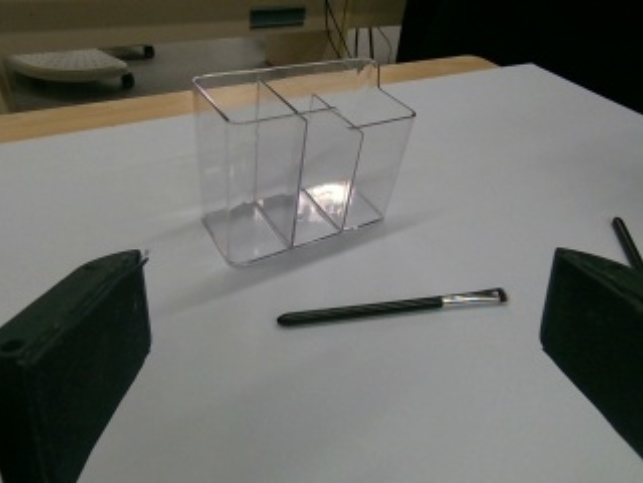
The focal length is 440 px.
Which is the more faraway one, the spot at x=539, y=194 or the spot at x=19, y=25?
The spot at x=19, y=25.
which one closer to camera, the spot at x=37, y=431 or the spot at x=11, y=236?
The spot at x=37, y=431.
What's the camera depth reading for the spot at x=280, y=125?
Roughly 22.4 cm.
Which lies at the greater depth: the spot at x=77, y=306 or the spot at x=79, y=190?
The spot at x=79, y=190.
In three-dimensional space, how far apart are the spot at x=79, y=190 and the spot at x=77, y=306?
Roughly 28.9 cm.
